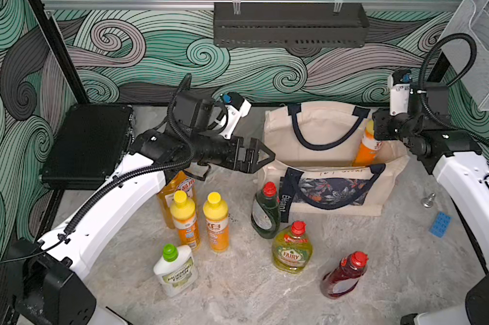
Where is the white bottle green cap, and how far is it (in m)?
(176, 272), 0.747 m
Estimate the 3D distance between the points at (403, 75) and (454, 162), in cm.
23.6
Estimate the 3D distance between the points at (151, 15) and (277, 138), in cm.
51.4
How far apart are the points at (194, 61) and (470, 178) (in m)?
0.853
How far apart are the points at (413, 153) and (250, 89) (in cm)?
71.0
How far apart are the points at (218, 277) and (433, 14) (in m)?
0.940
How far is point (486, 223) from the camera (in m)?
0.470
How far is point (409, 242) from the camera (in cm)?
91.7
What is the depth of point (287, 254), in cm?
80.5
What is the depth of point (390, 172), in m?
0.835
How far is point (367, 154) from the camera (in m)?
0.900
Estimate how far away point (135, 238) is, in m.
0.922
